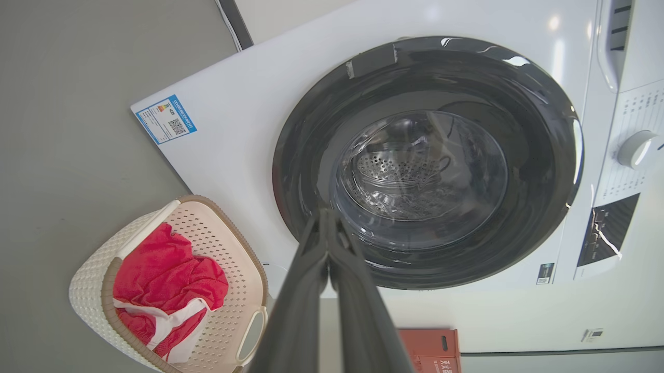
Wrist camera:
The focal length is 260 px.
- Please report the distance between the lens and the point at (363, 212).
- About 515 mm
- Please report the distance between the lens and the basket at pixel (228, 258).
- About 521 mm
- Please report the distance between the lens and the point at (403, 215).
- About 508 mm
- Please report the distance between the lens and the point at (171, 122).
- About 455 mm
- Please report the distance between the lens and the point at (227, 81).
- About 391 mm
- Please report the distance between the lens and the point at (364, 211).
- About 515 mm
